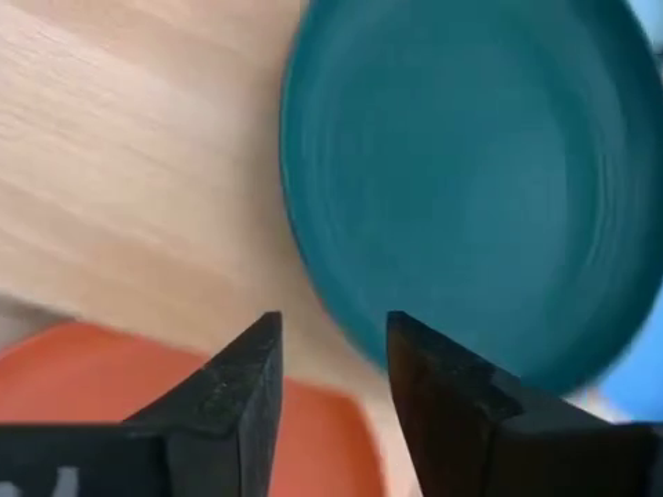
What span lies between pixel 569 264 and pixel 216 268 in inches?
6.48

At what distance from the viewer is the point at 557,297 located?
214 millimetres

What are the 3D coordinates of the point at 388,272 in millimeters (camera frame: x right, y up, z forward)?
(23, -10, 184)

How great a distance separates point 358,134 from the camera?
0.589 ft

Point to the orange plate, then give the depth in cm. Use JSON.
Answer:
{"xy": [79, 380], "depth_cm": 16.7}

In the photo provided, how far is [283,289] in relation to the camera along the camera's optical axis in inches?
6.79

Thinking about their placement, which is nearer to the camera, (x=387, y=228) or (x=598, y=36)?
(x=387, y=228)

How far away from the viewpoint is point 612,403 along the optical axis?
11.91 inches

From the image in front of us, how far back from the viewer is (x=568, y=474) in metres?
0.049

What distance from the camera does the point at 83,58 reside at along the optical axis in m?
0.139

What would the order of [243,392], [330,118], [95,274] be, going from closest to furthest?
[243,392]
[95,274]
[330,118]

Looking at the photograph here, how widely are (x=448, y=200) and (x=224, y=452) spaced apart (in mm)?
166

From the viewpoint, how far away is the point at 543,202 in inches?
8.54

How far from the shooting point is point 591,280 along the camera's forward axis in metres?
0.218

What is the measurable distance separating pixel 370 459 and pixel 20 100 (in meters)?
0.208

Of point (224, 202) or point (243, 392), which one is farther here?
point (224, 202)

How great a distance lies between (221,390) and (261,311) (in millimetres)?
104

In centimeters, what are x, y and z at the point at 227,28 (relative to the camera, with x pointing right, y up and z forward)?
(-3.8, 8.0, 16.0)
